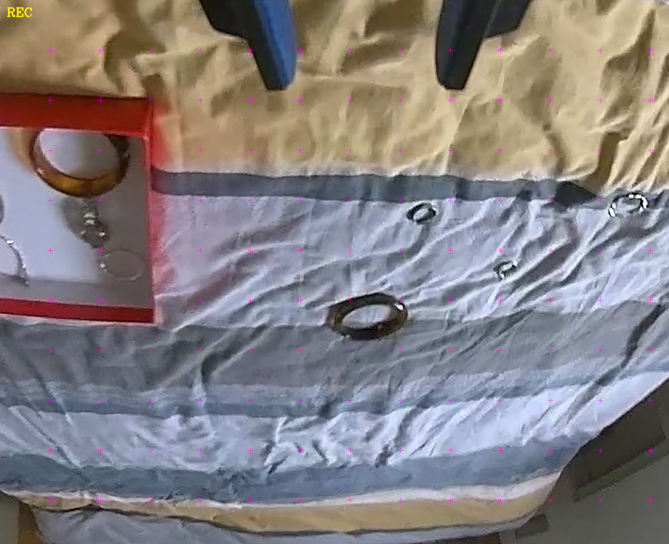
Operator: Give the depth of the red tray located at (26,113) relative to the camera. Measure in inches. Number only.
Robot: 10.1
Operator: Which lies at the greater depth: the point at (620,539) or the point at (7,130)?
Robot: point at (620,539)
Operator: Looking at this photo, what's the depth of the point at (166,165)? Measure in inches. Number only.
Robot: 13.1
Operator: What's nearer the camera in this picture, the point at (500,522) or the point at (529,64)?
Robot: point at (529,64)
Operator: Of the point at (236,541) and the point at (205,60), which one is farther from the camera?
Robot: point at (236,541)
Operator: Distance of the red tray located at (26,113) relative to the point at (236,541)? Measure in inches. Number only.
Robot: 58.6
